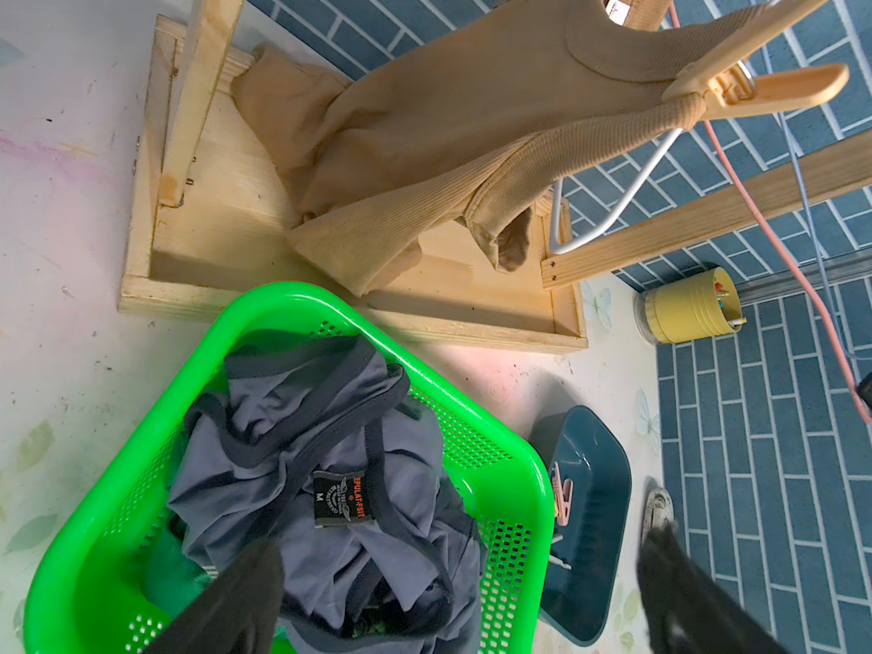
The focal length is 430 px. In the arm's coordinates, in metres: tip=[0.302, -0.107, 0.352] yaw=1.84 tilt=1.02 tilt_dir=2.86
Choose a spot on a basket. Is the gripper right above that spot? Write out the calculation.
Basket: at (90, 612)
Spot straight below the gripper: (199, 490)
Offset right in the image: about -0.043 m
Offset up in the image: about -0.062 m
Image right, in the arm's axes = (cos(yaw), sin(yaw)) = (cos(1.84), sin(1.84)) = (-0.266, 0.964)
Image up, in the arm's axes = (-sin(yaw), cos(yaw)) = (-0.964, -0.266)
Move = offset right * image right + offset up * image up = -0.043 * (-0.266, 0.964) + (-0.062) * (-0.964, -0.266) = (0.071, -0.025) m
Goal = tip + move = (0.302, -0.107) + (0.071, -0.025) = (0.373, -0.132) m
Distance to move = sqrt(0.071^2 + (-0.025)^2) = 0.075 m
Lined up (within 0.02 m)? 0.075 >= 0.02, so no
